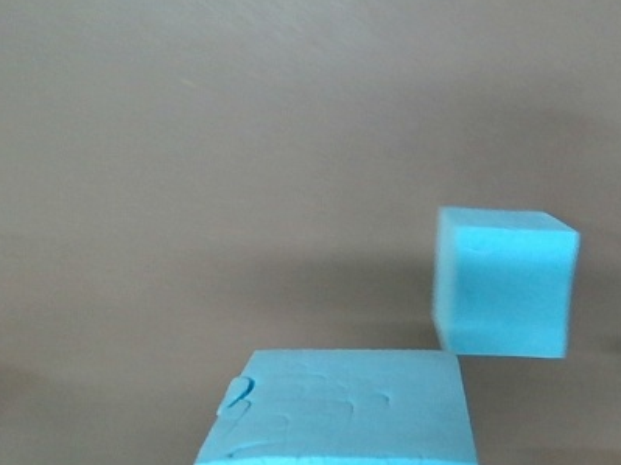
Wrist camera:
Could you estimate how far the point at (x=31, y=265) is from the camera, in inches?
13.8 inches.

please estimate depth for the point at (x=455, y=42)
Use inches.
12.2 inches.

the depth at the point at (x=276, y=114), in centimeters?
32.4 centimeters.

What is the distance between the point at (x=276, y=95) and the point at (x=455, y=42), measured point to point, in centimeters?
9.6 centimeters.

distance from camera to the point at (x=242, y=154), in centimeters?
33.0 centimeters.

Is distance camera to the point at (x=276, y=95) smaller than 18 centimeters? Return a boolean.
False

